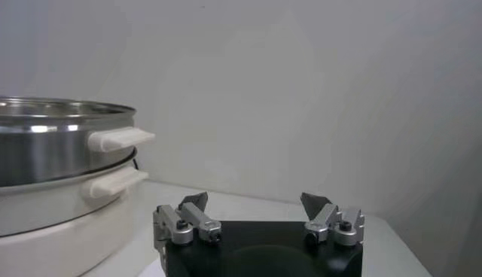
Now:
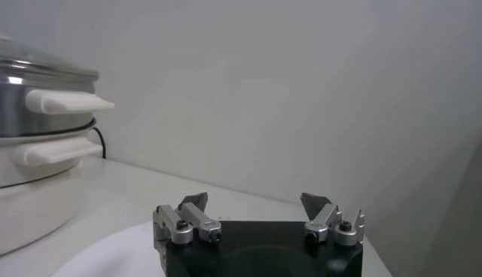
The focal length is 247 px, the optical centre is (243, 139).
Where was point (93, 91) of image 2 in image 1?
[133, 123]
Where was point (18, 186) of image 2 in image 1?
[85, 216]
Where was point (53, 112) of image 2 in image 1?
[109, 150]
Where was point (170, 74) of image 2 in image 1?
[194, 96]
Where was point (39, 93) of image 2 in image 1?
[97, 136]
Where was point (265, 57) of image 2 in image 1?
[283, 72]
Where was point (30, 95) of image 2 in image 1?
[91, 138]
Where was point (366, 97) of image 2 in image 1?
[386, 100]
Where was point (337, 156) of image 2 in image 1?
[362, 160]
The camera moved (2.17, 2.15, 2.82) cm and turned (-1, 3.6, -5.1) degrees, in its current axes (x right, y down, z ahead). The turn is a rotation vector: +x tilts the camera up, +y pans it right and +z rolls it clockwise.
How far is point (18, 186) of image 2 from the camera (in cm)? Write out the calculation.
Same point in image 1: (85, 216)
Lens distortion: small
With the camera's turn undone = (85, 216) rotated by (1, -3.6, 5.1) degrees = (57, 199)
Disparity in x = 57 - 18 = 39 px
Pixels from centre = 57 - 243 = -186 px
Depth = (focal length * move right - pixels from centre * move ahead) / disparity = (247 * 2.17 - (-186) * 2.82) / 39 = (535.99 - (-524.52)) / 39 = 1060.51 / 39 = 27.2 cm
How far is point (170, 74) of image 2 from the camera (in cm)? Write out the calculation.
Same point in image 1: (194, 96)
Lens distortion: small
With the camera's turn undone = (194, 96) rotated by (1, -3.6, 5.1) degrees = (182, 86)
Disparity in x = 182 - 170 = 12 px
Pixels from centre = 182 - 243 = -61 px
Depth = (focal length * move right - pixels from centre * move ahead) / disparity = (247 * 2.17 - (-61) * 2.82) / 12 = (535.99 - (-172.02)) / 12 = 708.01 / 12 = 59.0 cm
